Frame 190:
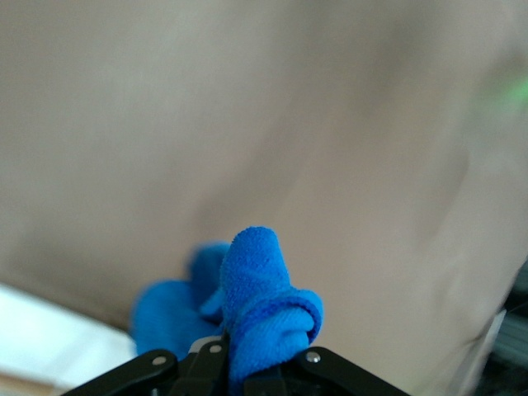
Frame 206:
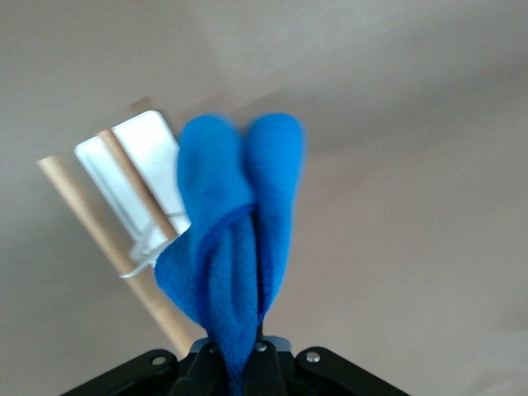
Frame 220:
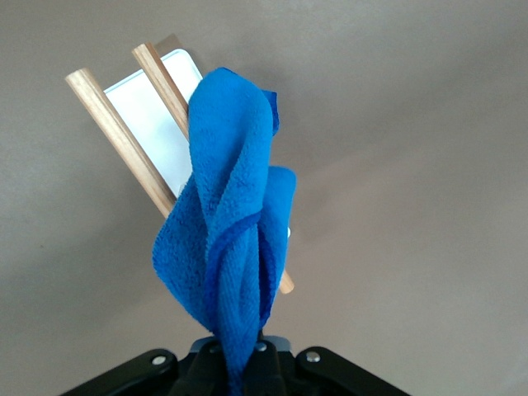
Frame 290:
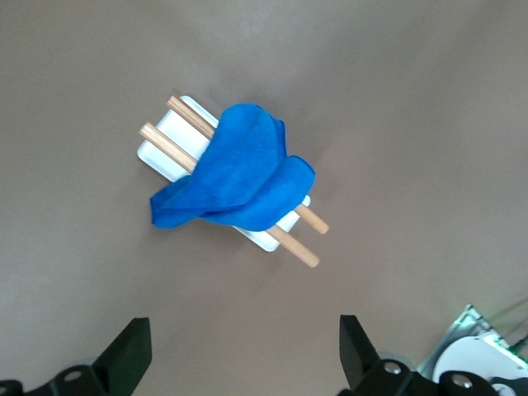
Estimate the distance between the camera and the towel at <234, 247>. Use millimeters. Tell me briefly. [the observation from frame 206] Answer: Maybe 142 millimeters.
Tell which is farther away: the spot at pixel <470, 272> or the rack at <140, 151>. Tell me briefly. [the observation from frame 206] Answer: The spot at pixel <470, 272>, I'd say.
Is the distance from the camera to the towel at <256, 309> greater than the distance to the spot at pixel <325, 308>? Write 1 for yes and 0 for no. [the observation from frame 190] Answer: 0
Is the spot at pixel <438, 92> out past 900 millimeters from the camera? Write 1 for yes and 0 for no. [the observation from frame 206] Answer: 0
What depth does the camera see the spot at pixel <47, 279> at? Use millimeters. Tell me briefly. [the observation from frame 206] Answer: 416 millimeters.
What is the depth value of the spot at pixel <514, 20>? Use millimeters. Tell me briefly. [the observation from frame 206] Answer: Depth: 398 millimeters.
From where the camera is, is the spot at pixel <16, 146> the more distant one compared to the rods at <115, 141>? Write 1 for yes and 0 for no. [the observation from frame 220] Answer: 1
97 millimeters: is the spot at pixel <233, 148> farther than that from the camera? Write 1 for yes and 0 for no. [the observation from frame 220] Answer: 1
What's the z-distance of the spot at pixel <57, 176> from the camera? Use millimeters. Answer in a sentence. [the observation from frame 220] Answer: It's roughly 328 millimeters from the lens.
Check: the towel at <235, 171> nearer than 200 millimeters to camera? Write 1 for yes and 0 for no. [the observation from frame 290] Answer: 0
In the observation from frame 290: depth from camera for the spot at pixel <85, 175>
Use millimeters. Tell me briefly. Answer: Close to 413 millimeters.
